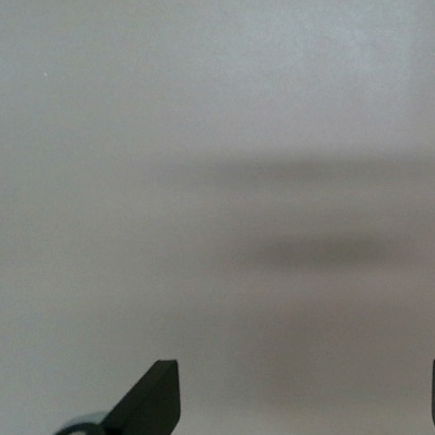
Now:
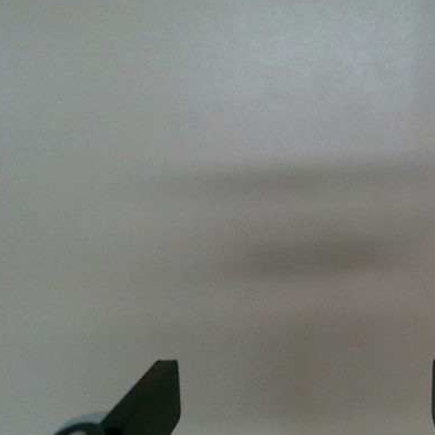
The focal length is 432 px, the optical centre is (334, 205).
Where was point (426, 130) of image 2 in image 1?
[423, 115]
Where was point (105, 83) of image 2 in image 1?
[93, 56]
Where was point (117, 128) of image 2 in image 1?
[104, 102]
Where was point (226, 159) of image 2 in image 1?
[216, 138]
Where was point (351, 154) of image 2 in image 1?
[344, 138]
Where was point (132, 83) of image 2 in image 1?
[121, 57]
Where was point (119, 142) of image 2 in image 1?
[106, 117]
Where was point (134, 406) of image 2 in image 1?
on the gripper
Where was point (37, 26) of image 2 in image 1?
out of view
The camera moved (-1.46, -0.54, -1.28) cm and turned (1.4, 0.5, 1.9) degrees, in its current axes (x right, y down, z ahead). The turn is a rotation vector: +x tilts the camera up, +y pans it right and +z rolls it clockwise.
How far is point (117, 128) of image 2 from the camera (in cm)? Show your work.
Same point in image 1: (104, 102)
Lens distortion: small
Without the rotation = (104, 102) rotated by (-1.4, -0.5, -1.9) degrees = (97, 120)
Parallax in x = 97 - 117 = -20 px
Pixels from centre = 97 - 334 = -237 px
Depth = (focal length · move right - pixels from centre · move ahead) / parallax = (432 · (-1.46) - (-237) · (-1.28)) / (-20) = (-630.72 - 303.36) / (-20) = -934.08 / (-20) = 46.7 cm
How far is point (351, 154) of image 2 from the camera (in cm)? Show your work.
Same point in image 1: (344, 138)
Lens distortion: small
Without the rotation = (344, 138) rotated by (-1.4, -0.5, -1.9) degrees = (338, 149)
Parallax in x = 338 - 351 = -13 px
Pixels from centre = 338 - 334 = 4 px
Depth = (focal length · move right - pixels from centre · move ahead) / parallax = (432 · (-1.46) - 4 · (-1.28)) / (-13) = (-630.72 - (-5.12)) / (-13) = -625.6 / (-13) = 48.1 cm
